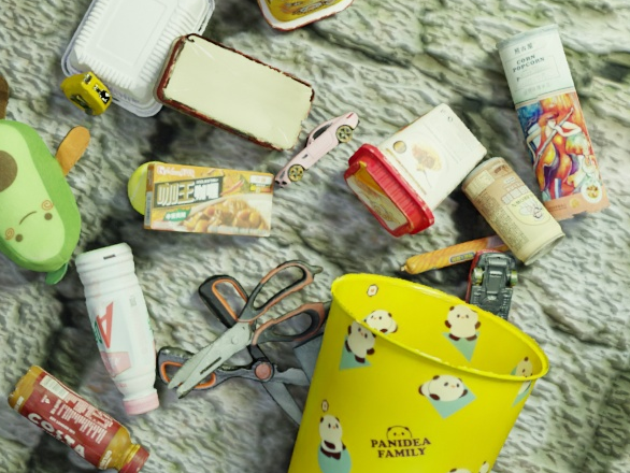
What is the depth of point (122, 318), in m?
1.12
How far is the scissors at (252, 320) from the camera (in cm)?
114.4
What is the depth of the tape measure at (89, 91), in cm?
117.0
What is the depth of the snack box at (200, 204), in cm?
113.6
